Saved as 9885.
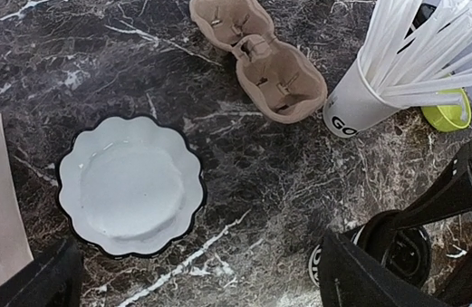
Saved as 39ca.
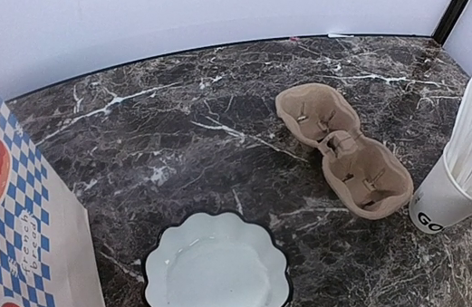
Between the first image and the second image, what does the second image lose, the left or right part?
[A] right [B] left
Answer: A
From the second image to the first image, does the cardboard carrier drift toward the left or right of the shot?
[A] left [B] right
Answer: A
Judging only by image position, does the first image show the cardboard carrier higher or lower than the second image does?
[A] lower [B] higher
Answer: B
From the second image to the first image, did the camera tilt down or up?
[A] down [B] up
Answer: A
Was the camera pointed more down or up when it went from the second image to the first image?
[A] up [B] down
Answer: B
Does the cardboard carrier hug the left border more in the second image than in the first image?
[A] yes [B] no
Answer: B
